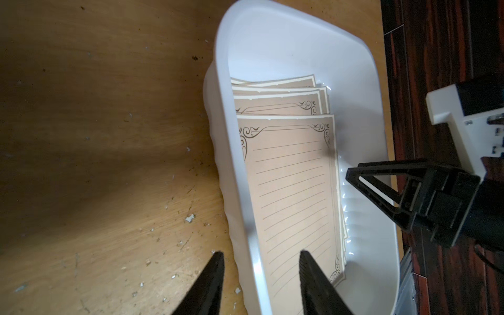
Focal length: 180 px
To center the paper at pixel (296, 104) on the gripper's axis, what sideways and vertical motion is required? In centimetres, please. Answer in a sentence.
Go 5.1 cm right and 4.4 cm up.

How far is it from the fingertips to the white storage box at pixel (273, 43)? In centimetres, please. Tell me briefly.
Looks like 15.5 cm.

Along the gripper's pointing direction, how far is the fingertip plane from the paper at pixel (296, 104)? In centimetres, please. Answer in a sentence.
The paper at pixel (296, 104) is 17.5 cm ahead.

